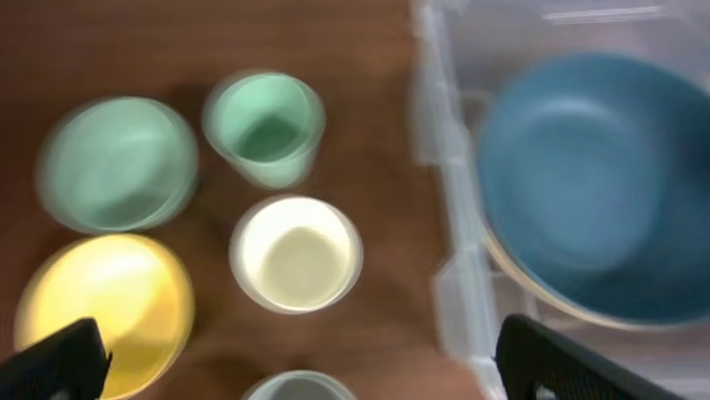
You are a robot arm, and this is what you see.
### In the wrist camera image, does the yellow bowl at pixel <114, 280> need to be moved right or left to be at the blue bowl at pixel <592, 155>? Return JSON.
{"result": "right"}

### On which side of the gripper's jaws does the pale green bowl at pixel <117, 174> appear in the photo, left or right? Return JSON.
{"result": "left"}

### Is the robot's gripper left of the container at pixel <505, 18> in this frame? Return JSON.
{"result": true}

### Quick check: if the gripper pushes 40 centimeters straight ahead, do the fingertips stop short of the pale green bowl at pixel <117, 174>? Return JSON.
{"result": false}

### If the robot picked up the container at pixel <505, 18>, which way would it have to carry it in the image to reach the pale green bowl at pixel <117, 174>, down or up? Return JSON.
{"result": "down"}

